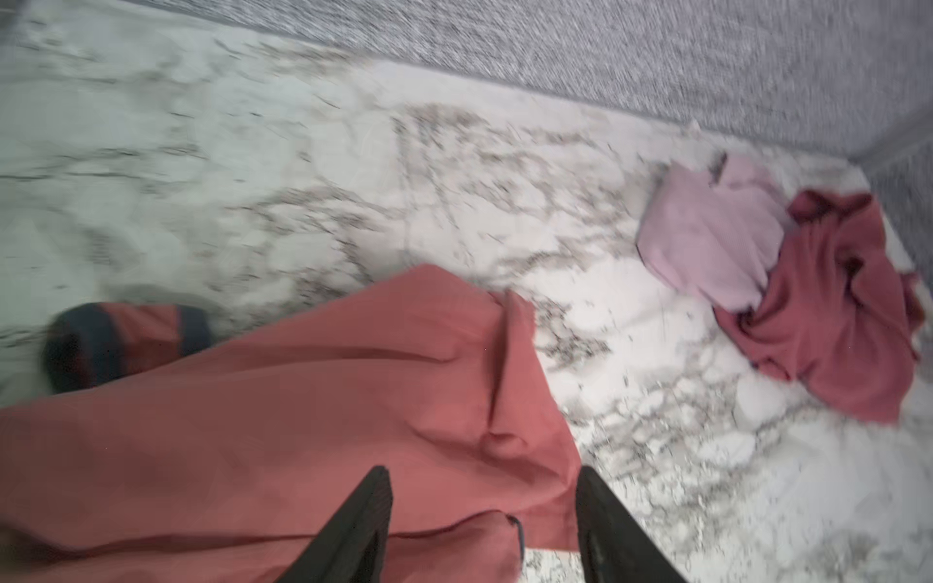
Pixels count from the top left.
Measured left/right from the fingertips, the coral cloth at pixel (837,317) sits 37.0 centimeters right.
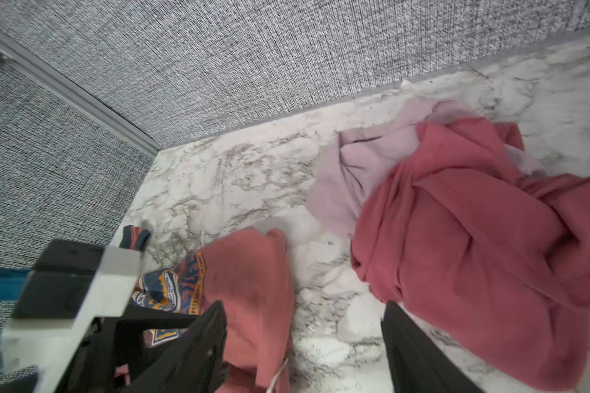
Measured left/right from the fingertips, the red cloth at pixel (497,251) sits 16.1 centimeters right.
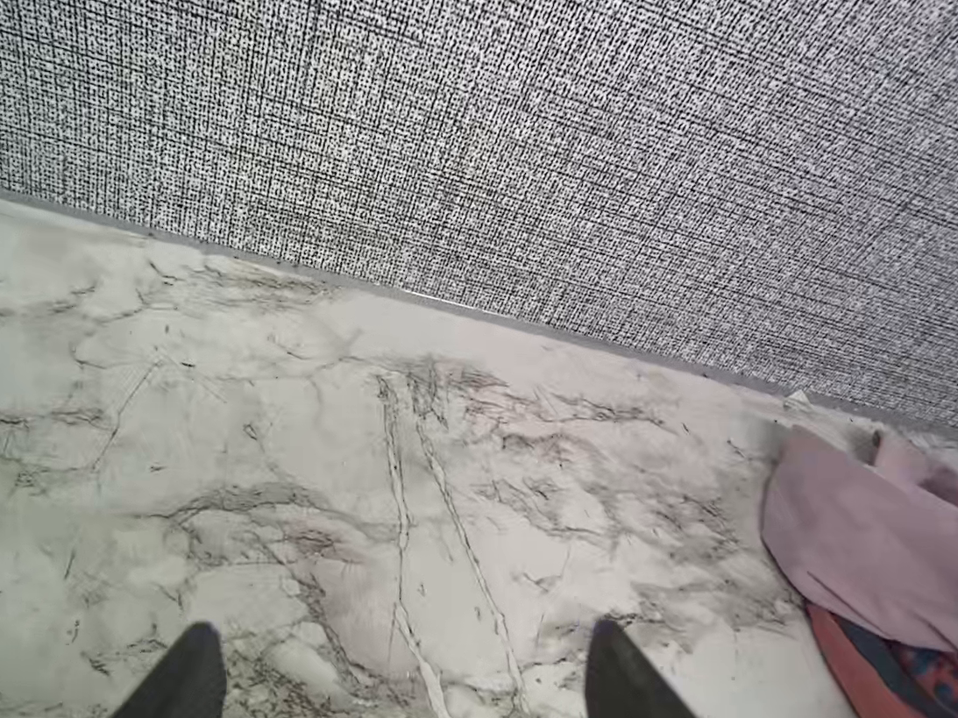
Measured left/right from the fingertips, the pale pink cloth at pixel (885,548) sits 32.2 centimeters right.
